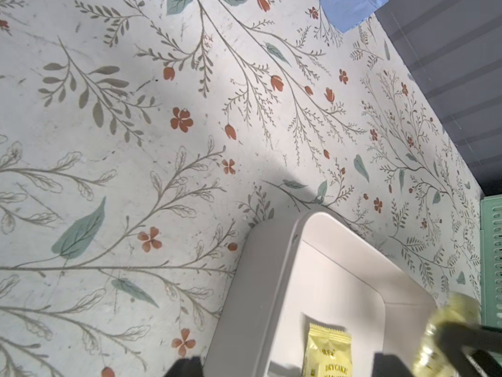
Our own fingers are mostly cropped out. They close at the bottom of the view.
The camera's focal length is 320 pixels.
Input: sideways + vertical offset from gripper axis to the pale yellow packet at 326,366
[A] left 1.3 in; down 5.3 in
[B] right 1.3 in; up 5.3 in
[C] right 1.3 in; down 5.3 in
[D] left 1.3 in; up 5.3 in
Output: [C] right 1.3 in; down 5.3 in
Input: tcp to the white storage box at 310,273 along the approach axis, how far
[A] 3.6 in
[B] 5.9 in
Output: [B] 5.9 in
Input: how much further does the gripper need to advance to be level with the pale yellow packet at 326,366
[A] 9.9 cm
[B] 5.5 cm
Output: [A] 9.9 cm
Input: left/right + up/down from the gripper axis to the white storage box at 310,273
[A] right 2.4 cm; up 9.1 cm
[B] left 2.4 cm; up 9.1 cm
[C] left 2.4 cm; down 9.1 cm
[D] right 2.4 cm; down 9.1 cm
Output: [D] right 2.4 cm; down 9.1 cm
